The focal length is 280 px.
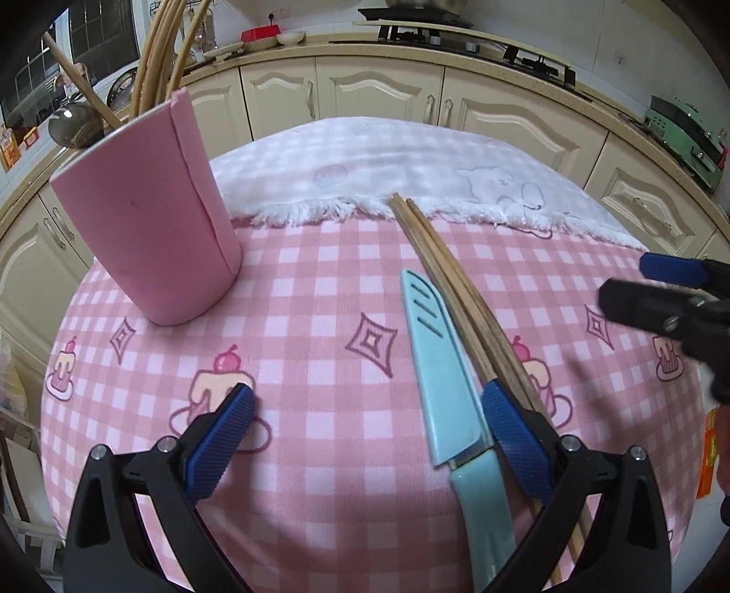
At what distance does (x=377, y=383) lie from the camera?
121 millimetres

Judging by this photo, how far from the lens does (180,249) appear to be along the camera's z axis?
0.355 ft

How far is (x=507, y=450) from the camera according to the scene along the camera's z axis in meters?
0.085

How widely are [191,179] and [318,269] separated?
0.085 meters

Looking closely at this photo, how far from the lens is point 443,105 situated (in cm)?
55.0

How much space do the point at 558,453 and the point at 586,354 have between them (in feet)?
0.318

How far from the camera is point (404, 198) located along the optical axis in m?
0.191

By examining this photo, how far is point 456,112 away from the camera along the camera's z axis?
1.795 feet

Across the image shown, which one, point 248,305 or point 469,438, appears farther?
point 248,305

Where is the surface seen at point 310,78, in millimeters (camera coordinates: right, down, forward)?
(-181, -713, 657)

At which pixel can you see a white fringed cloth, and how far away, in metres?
(411, 169), 0.215 metres

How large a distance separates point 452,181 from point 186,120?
7.63 inches

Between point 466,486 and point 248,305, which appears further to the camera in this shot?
point 248,305

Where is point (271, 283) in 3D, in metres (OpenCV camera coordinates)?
(-0.054, -0.012, 0.151)

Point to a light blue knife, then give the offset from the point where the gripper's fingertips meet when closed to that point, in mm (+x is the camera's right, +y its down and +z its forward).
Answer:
(438, 374), offset (31, -4, -12)

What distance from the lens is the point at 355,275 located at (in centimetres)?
15.4

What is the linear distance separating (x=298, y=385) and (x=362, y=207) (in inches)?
4.89

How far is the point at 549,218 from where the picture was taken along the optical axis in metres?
0.184

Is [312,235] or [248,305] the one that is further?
[312,235]

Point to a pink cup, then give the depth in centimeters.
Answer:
(146, 228), 8.8 centimeters

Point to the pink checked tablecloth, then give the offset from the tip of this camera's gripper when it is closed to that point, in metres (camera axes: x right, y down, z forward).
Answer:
(320, 319), offset (-0.023, -0.027, 0.008)
